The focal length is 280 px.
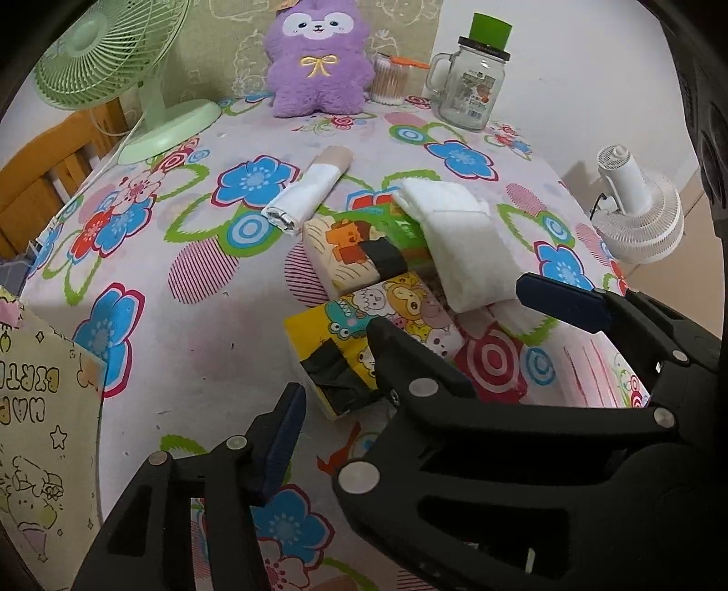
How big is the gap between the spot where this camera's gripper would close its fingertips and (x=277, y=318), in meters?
0.06

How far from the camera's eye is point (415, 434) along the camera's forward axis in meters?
0.06

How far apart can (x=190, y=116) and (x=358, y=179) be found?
0.916ft

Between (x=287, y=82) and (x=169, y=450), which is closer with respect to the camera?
(x=169, y=450)

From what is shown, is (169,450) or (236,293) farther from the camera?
(236,293)

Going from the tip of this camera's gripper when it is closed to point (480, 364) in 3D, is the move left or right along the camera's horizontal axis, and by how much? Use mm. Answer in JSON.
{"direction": "right", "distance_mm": 66}

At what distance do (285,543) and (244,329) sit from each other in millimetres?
116

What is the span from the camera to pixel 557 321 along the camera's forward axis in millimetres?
172

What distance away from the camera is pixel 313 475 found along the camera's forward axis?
0.12 meters

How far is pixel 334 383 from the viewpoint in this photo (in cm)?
11.4

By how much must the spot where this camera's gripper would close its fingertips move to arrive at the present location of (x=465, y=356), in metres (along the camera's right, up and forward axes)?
(0.057, 0.013, 0.022)

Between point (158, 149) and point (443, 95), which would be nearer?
point (158, 149)

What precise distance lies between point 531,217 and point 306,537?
30.7cm

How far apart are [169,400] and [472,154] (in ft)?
1.21

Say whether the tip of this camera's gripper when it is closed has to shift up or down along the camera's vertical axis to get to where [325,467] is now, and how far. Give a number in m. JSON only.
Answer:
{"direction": "down", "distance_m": 0.036}

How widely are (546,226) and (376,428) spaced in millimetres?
247

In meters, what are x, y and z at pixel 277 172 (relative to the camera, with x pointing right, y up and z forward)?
(-0.080, 0.129, 0.215)

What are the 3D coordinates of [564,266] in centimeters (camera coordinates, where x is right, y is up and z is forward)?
(17.8, 4.6, 20.4)

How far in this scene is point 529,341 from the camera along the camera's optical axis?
16.2cm

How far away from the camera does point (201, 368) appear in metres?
0.13

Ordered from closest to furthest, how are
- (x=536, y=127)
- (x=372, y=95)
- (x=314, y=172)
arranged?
(x=314, y=172)
(x=372, y=95)
(x=536, y=127)

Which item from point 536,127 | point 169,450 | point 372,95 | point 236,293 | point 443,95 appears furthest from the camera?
point 536,127

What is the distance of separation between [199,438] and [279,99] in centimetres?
36.2

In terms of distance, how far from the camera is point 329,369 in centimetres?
11.6

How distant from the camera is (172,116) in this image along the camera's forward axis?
24.7 centimetres

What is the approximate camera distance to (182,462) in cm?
6.6

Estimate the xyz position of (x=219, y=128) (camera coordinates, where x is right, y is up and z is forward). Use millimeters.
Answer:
(-190, 243, 262)
